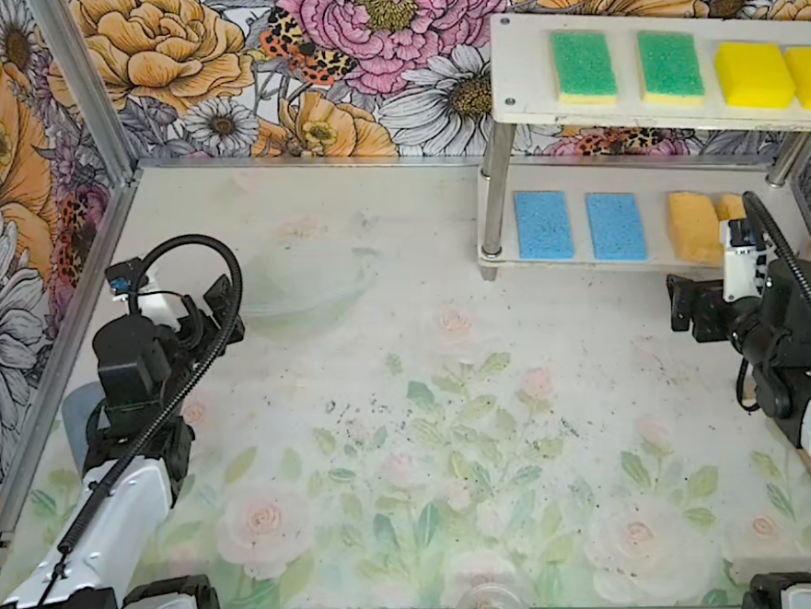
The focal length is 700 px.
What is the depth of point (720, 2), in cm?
105.9
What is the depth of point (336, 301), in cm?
107.2
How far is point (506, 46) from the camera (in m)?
0.89
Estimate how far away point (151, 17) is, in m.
1.07
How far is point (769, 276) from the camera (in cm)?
68.5
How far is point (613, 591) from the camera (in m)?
0.80
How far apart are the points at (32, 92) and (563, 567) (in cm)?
95.7
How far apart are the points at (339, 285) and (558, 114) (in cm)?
45.2
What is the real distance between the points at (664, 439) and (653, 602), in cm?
20.3
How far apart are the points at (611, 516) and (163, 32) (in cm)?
94.2
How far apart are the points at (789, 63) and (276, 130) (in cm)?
81.2
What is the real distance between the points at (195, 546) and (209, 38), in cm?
73.0
